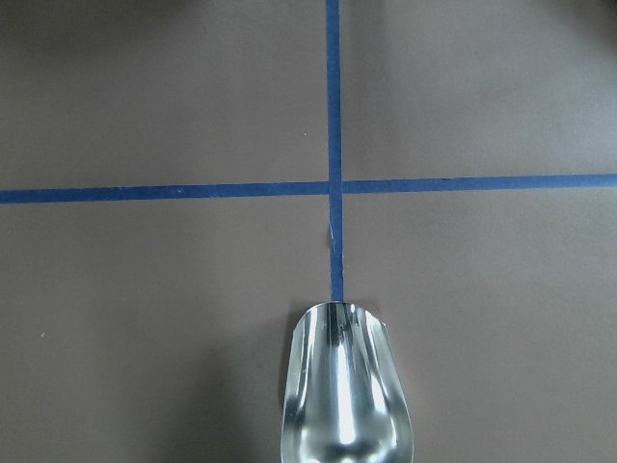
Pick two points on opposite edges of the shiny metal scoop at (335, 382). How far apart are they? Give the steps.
Actual span ≈ 8.6 cm
Edges: (286, 382), (399, 382)
Apparent span = 399 − 286 = 113 px
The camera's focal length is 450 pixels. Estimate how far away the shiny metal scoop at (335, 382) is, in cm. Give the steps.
Depth = focal length × actual span ÷ apparent span = 450 × 8.6 ÷ 113 = 34.2 cm
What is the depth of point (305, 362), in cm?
33.6
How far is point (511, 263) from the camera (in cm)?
36.0
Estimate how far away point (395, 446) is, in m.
0.33
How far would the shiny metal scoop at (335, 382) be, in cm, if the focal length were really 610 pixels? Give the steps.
Depth = focal length × actual span ÷ apparent span = 610 × 8.6 ÷ 113 = 46.4 cm
